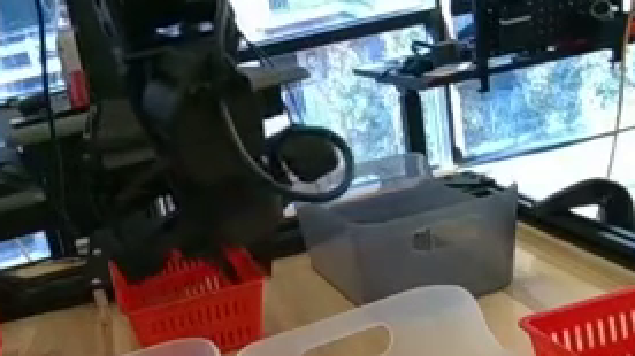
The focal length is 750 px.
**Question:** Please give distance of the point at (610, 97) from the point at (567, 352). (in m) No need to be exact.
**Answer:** 3.3 m

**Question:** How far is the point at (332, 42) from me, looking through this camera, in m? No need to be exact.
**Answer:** 3.2 m

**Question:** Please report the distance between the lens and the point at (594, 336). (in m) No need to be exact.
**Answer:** 0.5 m

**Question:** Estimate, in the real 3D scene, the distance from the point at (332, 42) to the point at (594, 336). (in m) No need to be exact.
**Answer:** 2.8 m

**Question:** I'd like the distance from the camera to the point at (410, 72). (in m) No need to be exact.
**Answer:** 2.3 m

